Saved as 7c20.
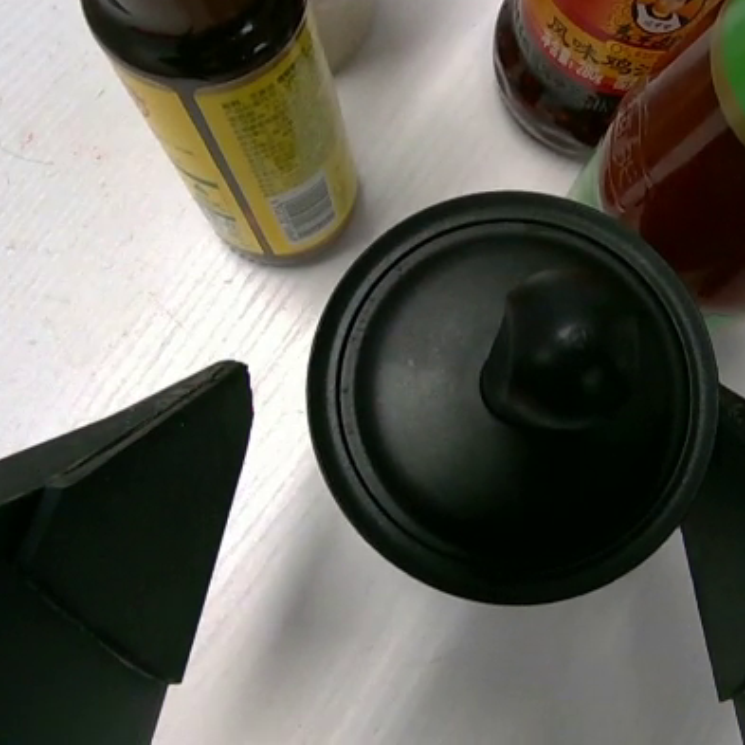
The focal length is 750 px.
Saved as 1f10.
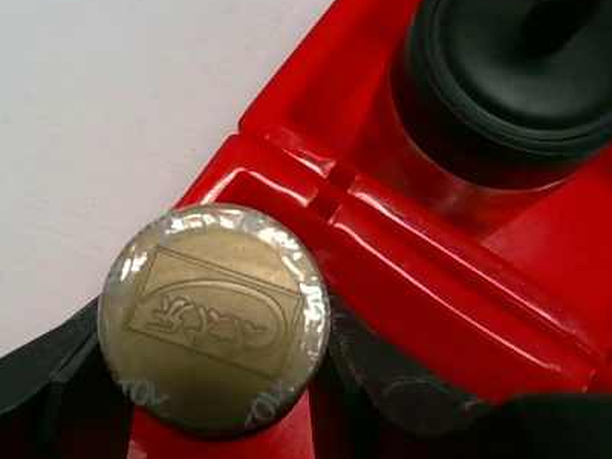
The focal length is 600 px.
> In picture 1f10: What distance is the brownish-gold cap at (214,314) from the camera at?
Roughly 9.2 centimetres from the viewpoint.
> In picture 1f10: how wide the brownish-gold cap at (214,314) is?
Around 3.6 centimetres across.
